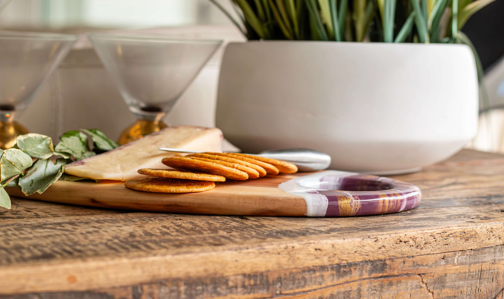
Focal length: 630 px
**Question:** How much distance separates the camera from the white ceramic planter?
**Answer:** approx. 480 mm

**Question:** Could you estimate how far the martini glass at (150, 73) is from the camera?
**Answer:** approx. 524 mm

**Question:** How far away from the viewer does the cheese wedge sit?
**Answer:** approx. 439 mm

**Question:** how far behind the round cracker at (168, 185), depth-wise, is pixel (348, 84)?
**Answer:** approx. 91 mm

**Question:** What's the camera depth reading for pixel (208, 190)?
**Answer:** approx. 392 mm

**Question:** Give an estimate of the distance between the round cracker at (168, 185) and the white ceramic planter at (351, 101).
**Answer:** approx. 168 mm

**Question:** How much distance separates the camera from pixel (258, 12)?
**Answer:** approx. 527 mm

